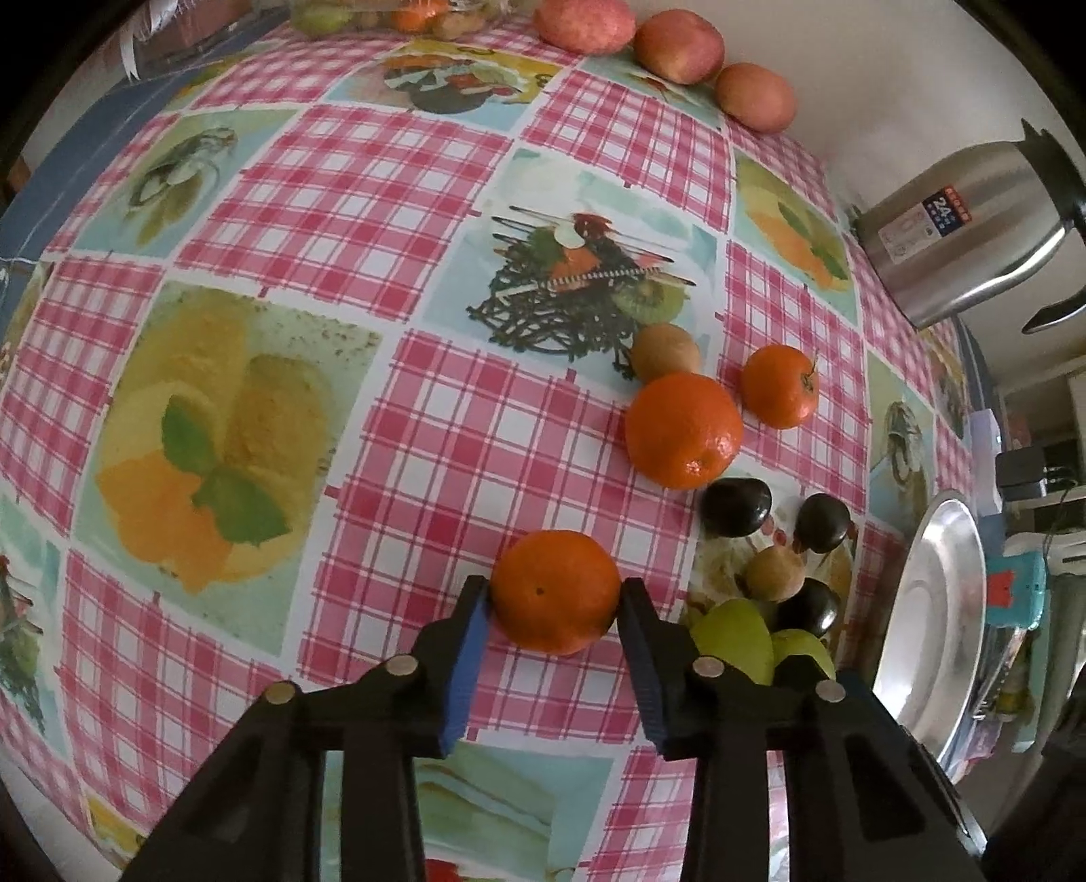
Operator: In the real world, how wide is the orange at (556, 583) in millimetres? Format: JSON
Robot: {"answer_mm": 35}
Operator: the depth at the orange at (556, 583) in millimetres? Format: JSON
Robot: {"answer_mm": 105}
